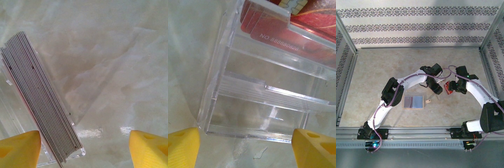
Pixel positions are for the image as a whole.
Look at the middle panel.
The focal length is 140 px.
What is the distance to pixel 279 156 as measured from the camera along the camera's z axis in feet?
0.47

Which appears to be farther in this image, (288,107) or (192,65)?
(288,107)

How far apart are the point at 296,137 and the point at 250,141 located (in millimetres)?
54

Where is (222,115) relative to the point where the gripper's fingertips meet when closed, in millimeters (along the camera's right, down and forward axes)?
(-21, -7, 24)

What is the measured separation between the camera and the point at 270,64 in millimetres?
125

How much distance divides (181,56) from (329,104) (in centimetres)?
11.1

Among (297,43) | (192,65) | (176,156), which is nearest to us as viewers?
(176,156)

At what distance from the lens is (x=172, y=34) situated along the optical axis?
9.7 centimetres

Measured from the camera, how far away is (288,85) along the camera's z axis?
0.13m

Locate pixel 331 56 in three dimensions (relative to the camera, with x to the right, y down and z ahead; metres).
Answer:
(0.052, -0.018, 0.092)

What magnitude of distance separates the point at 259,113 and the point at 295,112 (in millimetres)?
40

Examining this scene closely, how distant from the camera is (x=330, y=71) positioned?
0.12 meters

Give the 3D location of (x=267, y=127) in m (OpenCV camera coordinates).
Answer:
(0.015, 0.042, 0.133)

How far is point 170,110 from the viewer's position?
104 mm

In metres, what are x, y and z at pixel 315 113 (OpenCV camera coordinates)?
(0.067, 0.032, 0.150)

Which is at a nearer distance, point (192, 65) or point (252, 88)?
point (252, 88)

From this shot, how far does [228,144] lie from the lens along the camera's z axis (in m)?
0.12

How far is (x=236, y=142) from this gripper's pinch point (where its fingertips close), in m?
0.04

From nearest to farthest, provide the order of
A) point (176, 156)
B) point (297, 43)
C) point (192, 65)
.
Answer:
point (176, 156)
point (297, 43)
point (192, 65)

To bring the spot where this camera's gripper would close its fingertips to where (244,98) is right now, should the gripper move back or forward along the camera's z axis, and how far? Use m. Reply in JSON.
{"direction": "forward", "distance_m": 0.027}

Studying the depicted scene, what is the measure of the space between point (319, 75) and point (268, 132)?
0.241 ft

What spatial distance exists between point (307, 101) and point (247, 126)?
5.8 centimetres

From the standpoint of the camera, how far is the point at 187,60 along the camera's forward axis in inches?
4.06

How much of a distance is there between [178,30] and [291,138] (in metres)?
0.14

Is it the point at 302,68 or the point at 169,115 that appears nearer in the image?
the point at 169,115

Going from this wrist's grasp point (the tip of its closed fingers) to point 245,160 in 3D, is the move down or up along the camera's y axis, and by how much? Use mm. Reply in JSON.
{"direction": "down", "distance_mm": 38}

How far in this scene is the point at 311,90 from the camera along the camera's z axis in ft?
0.47
